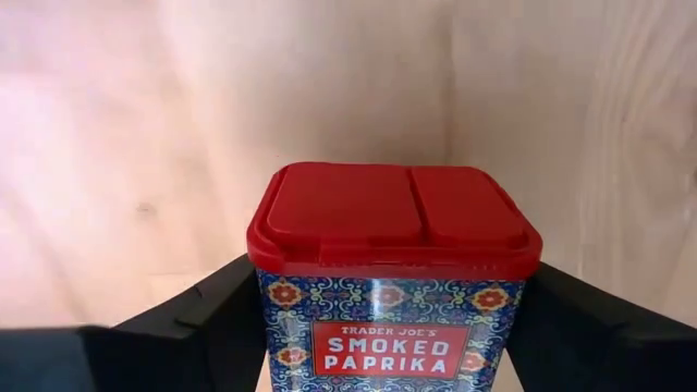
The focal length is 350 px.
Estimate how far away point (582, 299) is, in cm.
6.6
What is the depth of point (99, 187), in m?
0.151
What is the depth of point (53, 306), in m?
0.182
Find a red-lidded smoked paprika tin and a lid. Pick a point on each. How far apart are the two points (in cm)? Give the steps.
Red-lidded smoked paprika tin: at (395, 248), depth ≈ 7.0 cm
Lid: at (356, 221), depth ≈ 7.6 cm
Offset in the image plane ≈ 0.9 cm
Depth offset = 7.6 − 7.0 = 0.6 cm
Straight-line distance = √(offset in the image plane² + depth offset²) = √(0.9² + 0.6²) = 1.1 cm
